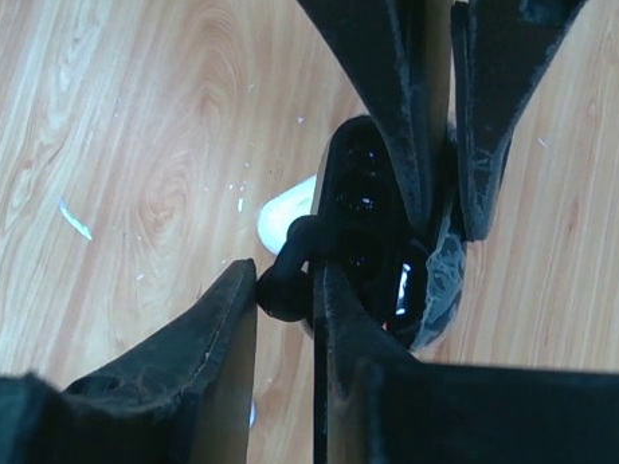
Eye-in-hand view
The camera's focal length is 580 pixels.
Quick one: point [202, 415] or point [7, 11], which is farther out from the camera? Point [7, 11].
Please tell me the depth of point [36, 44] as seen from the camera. 36.8 cm.
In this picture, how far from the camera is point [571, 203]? 41.3 cm.
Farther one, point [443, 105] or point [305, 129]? Point [305, 129].
